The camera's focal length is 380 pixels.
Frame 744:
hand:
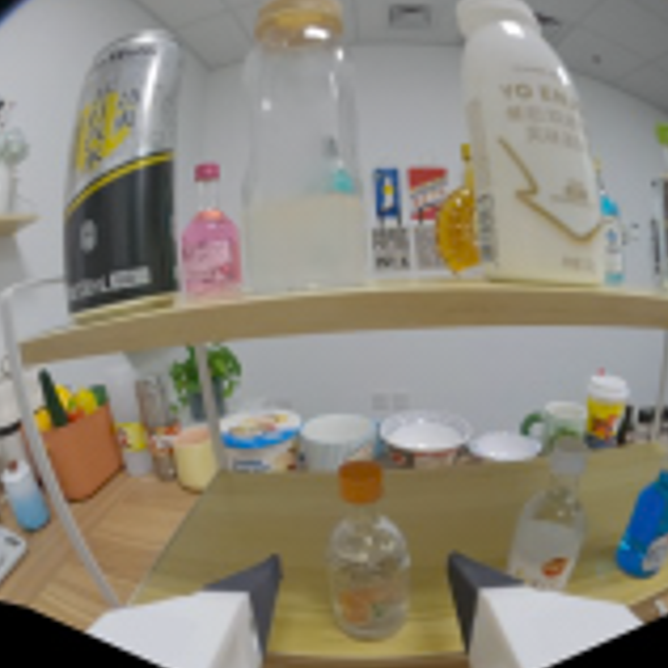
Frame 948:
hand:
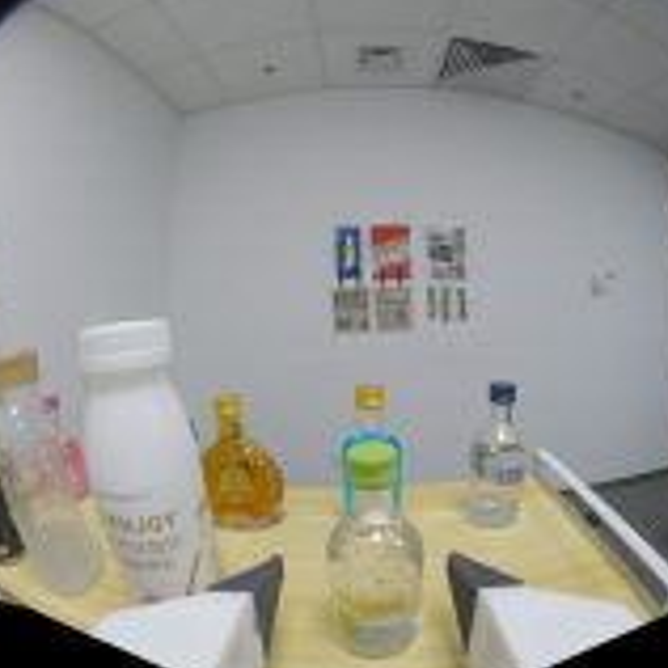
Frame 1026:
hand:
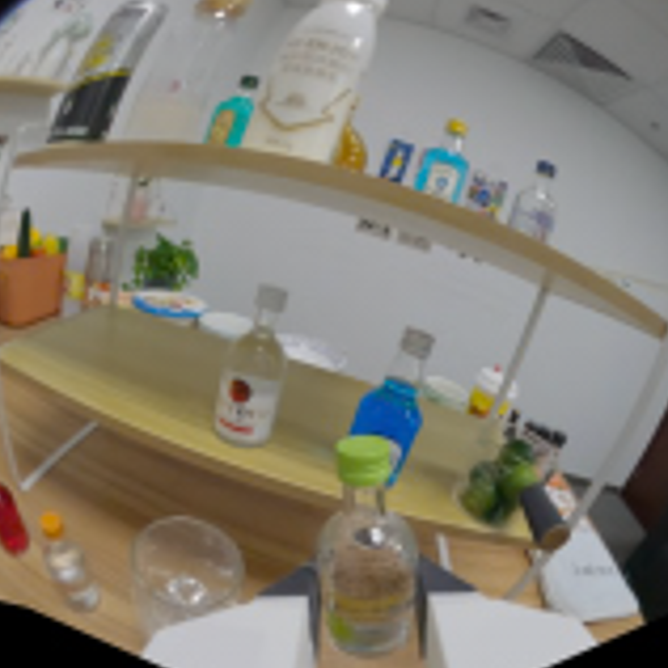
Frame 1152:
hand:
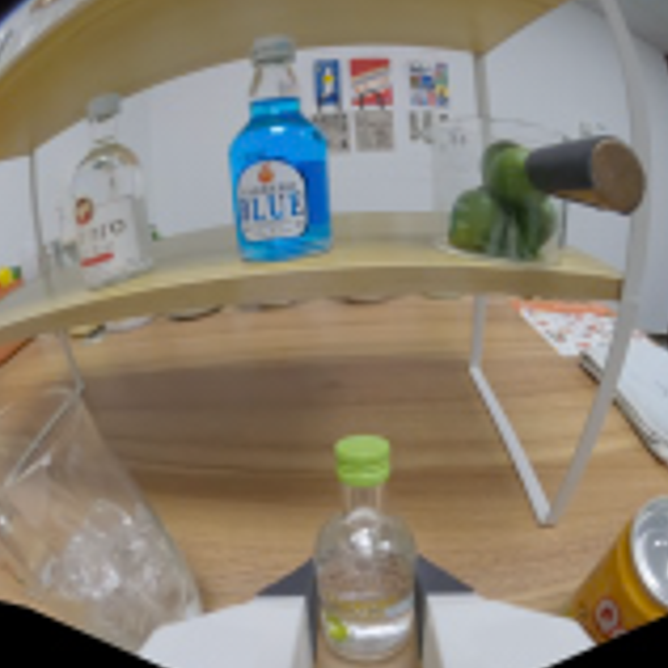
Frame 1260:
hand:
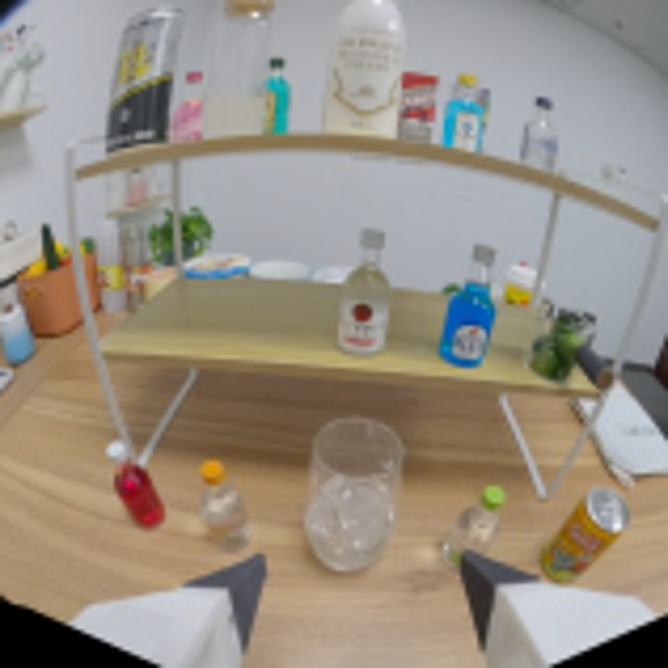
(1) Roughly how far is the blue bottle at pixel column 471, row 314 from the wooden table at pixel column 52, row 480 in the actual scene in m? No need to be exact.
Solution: 0.49 m.
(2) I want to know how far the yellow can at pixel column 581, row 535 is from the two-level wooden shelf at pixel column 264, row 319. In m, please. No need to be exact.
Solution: 0.35 m.
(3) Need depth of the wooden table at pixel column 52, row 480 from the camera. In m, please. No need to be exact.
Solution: 0.32 m.
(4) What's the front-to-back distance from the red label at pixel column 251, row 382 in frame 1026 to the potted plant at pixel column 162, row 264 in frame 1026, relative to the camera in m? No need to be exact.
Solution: 1.14 m.
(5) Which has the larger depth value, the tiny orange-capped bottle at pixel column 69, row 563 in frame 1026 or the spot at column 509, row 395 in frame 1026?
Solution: The spot at column 509, row 395 in frame 1026.
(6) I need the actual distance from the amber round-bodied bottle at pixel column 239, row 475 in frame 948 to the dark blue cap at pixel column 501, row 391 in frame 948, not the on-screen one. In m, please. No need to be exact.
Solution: 0.18 m.
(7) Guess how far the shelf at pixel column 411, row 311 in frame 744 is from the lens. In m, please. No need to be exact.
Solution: 0.10 m.
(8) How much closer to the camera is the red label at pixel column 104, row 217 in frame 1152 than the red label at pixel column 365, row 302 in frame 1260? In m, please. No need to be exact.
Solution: 0.14 m.
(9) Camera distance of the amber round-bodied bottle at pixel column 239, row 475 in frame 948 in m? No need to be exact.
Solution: 0.23 m.
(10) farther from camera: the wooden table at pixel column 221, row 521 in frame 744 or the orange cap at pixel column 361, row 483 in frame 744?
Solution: The wooden table.
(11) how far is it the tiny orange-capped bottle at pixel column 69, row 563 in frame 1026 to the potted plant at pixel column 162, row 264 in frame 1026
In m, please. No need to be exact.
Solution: 1.35 m.
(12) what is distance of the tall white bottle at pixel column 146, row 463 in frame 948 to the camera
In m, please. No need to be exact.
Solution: 0.11 m.
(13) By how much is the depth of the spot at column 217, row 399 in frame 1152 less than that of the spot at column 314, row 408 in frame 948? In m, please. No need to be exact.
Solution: 1.62 m.
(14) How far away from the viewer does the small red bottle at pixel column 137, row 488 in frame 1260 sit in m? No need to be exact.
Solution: 0.27 m.
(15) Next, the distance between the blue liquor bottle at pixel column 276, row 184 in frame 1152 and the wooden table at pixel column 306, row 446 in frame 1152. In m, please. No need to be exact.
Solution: 0.21 m.
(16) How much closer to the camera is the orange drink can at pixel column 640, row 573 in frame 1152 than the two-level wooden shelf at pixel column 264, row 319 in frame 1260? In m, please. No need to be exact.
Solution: 0.29 m.
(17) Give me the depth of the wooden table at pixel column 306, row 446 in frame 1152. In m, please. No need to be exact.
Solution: 0.28 m.
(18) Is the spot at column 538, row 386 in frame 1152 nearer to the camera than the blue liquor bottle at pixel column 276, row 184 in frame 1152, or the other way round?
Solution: The blue liquor bottle at pixel column 276, row 184 in frame 1152.
